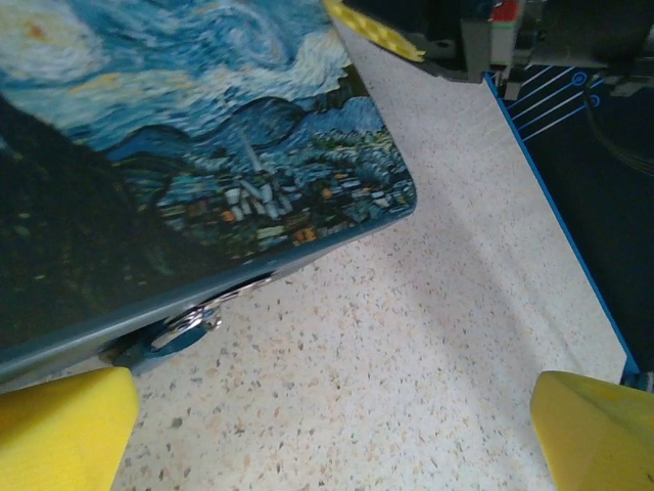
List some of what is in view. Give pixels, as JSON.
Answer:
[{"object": "padlock", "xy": [189, 324]}]

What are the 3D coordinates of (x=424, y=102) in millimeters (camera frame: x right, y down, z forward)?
(95, -139, 387)

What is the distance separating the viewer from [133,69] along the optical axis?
0.294 ft

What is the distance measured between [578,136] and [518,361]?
400 millimetres

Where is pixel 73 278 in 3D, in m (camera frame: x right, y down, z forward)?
(-0.043, 0.006, 0.066)

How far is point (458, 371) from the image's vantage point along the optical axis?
0.26 metres

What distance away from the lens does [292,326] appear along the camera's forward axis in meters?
0.18

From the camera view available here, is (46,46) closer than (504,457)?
Yes

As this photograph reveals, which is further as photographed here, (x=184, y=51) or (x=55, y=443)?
(x=184, y=51)

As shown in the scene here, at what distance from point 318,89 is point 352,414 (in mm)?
144

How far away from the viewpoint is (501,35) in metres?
0.12

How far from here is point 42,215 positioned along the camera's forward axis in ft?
0.22

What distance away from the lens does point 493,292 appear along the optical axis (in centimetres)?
32.9

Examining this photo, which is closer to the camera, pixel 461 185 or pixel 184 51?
pixel 184 51

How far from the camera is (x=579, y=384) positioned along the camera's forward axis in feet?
0.26

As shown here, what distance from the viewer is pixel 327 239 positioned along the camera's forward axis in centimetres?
11.1

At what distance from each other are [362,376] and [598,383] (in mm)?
130

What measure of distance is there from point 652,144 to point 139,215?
0.63m
